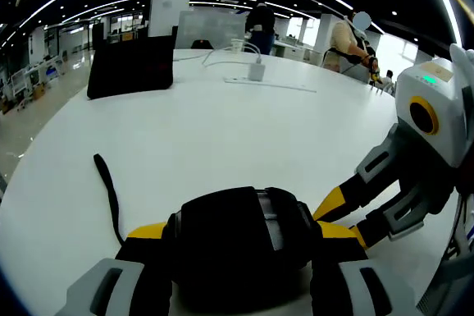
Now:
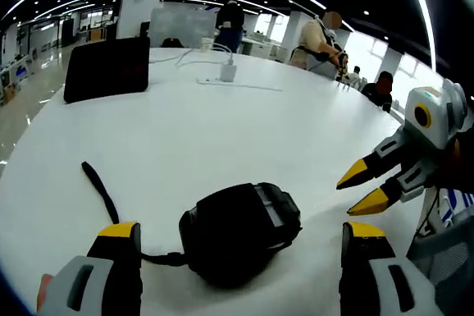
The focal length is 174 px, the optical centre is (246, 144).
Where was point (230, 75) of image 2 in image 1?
[258, 75]
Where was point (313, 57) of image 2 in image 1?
[346, 60]
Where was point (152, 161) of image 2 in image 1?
[166, 157]
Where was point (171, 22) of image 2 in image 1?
[201, 25]
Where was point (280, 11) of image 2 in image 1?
[310, 14]
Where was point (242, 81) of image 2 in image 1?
[271, 81]
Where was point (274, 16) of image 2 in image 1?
[305, 19]
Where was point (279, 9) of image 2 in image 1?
[309, 12]
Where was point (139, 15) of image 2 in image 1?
[170, 19]
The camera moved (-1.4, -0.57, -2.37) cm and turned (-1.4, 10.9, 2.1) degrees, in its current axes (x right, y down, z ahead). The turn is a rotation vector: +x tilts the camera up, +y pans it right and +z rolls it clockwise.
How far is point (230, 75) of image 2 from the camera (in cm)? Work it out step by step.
Same point in image 1: (258, 75)
Lens distortion: too large to triangulate
Depth ≈ 48.8 cm
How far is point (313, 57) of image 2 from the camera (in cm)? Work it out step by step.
Same point in image 1: (346, 60)
Lens distortion: too large to triangulate
Depth ≈ 133.3 cm
